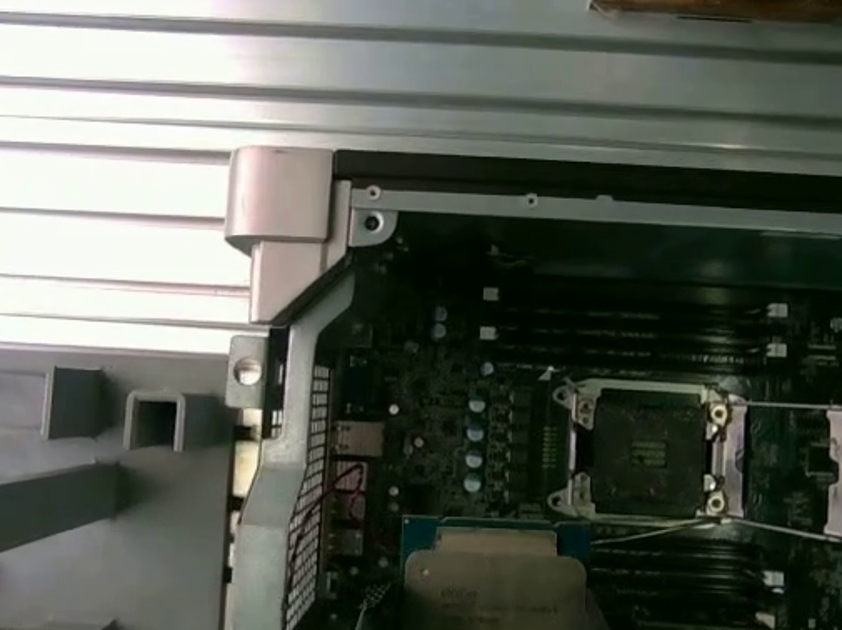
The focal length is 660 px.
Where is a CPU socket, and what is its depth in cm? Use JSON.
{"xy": [654, 447], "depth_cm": 34.7}
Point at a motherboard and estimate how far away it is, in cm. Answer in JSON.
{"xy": [726, 434], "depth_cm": 34.2}
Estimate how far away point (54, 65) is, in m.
0.39
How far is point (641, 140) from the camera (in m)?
0.38
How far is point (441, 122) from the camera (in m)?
0.38
